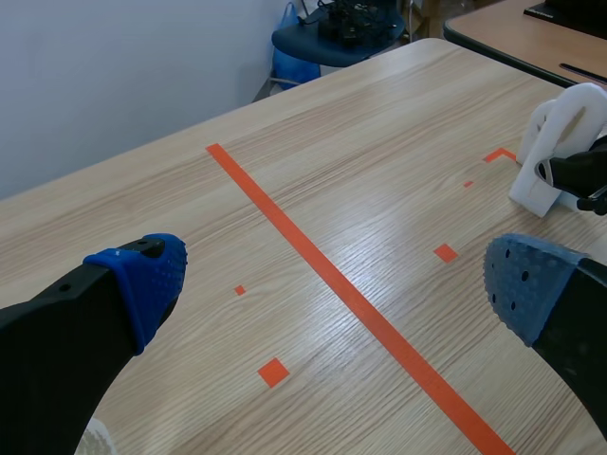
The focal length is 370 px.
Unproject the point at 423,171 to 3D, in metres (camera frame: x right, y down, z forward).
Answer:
(0.151, -0.082, 0.481)

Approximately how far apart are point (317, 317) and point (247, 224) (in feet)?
0.467

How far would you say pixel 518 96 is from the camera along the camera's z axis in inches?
23.41

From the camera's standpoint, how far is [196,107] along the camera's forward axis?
1.340 m

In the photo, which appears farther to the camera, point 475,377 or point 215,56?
point 215,56

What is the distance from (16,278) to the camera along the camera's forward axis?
0.387 metres

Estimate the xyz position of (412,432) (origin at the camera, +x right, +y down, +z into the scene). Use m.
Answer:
(0.081, 0.153, 0.285)

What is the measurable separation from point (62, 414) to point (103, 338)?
0.64 inches

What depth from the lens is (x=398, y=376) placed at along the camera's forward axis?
1.027ft

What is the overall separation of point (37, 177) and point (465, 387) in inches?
38.02

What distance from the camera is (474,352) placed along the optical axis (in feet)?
1.066

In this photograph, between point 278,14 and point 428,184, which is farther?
point 278,14

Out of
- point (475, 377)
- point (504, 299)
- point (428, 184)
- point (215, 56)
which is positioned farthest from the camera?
point (215, 56)

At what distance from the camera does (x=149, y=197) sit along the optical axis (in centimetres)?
46.2

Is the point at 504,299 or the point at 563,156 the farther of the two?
the point at 563,156

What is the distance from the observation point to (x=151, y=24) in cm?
104.4

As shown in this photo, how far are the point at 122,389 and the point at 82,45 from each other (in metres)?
0.896

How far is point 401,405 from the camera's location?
0.298 metres

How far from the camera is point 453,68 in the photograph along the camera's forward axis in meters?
0.658

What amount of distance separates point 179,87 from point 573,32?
107.1 cm

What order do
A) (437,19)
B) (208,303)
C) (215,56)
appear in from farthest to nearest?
(437,19), (215,56), (208,303)

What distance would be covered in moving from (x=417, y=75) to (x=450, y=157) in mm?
229

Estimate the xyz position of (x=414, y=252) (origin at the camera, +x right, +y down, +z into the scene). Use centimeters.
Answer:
(11.5, 1.9, 39.7)
